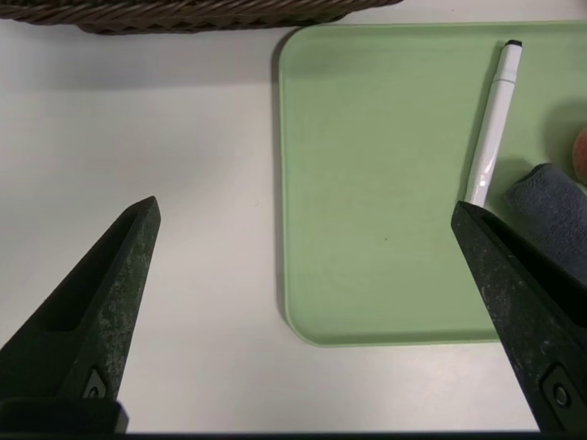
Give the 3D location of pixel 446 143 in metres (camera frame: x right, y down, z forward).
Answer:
(0.131, -0.066, 0.347)

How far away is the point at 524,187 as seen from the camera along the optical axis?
309mm

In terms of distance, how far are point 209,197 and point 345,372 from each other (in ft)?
0.62

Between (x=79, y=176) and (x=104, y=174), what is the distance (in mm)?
22

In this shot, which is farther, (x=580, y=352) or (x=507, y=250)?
(x=507, y=250)

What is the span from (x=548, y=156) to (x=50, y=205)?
1.424 ft

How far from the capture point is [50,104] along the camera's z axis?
333 millimetres

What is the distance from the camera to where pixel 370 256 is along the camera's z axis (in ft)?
1.12

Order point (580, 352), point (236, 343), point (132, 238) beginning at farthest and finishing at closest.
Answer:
1. point (236, 343)
2. point (132, 238)
3. point (580, 352)

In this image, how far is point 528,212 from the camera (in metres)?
0.31

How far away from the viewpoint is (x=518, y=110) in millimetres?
351

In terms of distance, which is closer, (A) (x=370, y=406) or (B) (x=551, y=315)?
(B) (x=551, y=315)

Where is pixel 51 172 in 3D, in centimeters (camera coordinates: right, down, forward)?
(-21.0, -4.1, 33.0)

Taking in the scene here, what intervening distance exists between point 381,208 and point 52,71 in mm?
311

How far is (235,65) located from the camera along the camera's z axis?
341 mm

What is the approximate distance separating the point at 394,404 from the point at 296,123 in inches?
10.00

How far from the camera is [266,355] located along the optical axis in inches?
13.12

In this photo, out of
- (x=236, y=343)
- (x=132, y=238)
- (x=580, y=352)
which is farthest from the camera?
(x=236, y=343)

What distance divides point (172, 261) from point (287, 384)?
14.3 cm

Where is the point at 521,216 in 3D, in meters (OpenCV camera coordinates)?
(0.179, -0.003, 0.316)

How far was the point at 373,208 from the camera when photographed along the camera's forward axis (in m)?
0.34

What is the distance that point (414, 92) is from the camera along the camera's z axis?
1.139 feet

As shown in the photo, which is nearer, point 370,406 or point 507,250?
point 507,250
